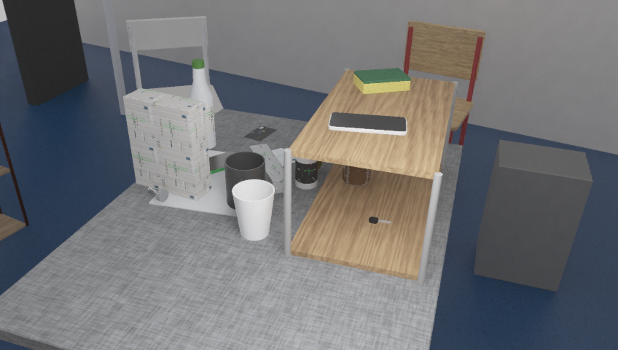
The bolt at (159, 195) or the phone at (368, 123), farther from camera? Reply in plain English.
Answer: As for the bolt at (159, 195) and the phone at (368, 123), the farther away is the bolt.
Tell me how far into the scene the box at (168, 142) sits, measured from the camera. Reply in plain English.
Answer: From the viewpoint of this photo, the box at (168, 142) is 116.6cm away.
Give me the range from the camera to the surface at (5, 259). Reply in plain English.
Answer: In this image, the depth of the surface at (5, 259) is roughly 247.4cm.
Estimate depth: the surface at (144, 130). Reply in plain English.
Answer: The surface at (144, 130) lies at roughly 118.0cm from the camera.
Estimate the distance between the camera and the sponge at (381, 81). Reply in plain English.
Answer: From where the picture was taken, the sponge at (381, 81) is about 117.5cm away.
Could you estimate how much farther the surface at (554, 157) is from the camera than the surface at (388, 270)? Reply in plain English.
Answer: The camera's distance to the surface at (554, 157) is greater than its distance to the surface at (388, 270) by 124.5cm.
